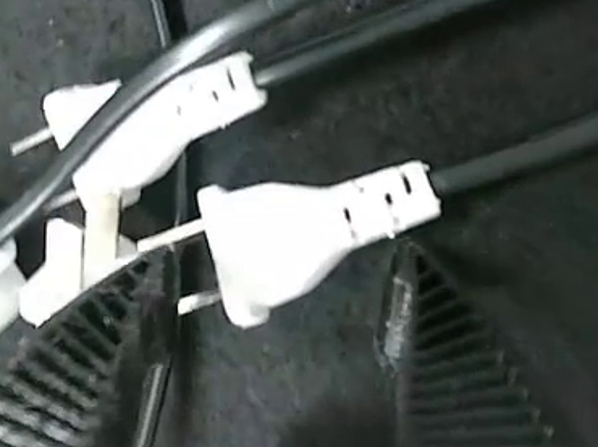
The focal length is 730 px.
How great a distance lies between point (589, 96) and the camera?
0.117 meters

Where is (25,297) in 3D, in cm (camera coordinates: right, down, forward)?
(-5.4, 1.5, 14.3)

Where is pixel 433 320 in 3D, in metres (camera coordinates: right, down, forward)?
(0.019, 0.014, 0.109)

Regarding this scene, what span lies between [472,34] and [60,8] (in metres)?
0.079

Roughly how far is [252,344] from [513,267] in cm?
5.1

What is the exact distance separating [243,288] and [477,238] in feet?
0.133

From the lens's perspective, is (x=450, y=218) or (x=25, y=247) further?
(x=25, y=247)

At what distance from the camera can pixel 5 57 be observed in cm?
14.6

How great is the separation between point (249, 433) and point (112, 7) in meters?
0.089

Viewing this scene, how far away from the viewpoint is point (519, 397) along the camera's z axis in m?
0.098

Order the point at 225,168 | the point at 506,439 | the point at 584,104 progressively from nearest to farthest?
the point at 506,439, the point at 584,104, the point at 225,168

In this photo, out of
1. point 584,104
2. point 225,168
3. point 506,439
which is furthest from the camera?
point 225,168

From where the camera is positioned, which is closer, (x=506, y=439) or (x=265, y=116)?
(x=506, y=439)

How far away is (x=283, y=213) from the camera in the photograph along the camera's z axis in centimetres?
12.1

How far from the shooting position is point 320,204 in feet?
0.396

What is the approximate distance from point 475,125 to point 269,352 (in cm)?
5.9

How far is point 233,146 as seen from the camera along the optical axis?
5.37 inches

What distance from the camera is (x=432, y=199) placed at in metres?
0.121

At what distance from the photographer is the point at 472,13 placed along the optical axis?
0.119m

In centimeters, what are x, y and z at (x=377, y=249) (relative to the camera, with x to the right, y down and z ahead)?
(1.4, 0.5, 13.3)

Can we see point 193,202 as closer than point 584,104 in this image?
No

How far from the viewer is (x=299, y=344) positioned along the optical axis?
0.468 ft
